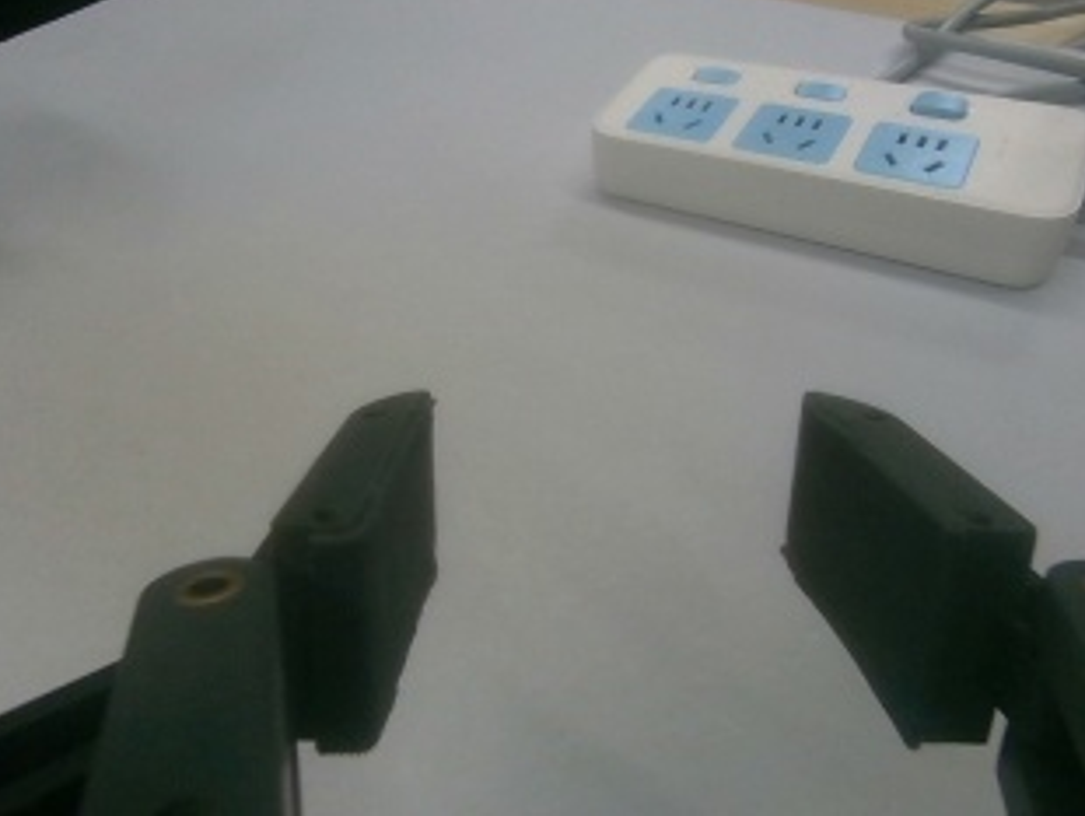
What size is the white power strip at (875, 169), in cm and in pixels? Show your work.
True size: about 16.1 cm
Edges: (596, 123), (1079, 204)
Size in pixels = sqrt((1079 - 596)^2 + (204 - 123)^2) = 490 px
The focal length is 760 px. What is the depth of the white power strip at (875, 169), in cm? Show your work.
Depth = focal length * true size / size in pixels = 760 * 16.1 / 490 = 25.0 cm
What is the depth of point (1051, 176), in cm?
23.8
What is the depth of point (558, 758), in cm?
16.4
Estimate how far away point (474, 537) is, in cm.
20.4
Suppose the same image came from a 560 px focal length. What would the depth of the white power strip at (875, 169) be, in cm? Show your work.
Depth = focal length * true size / size in pixels = 560 * 16.1 / 490 = 18.4 cm
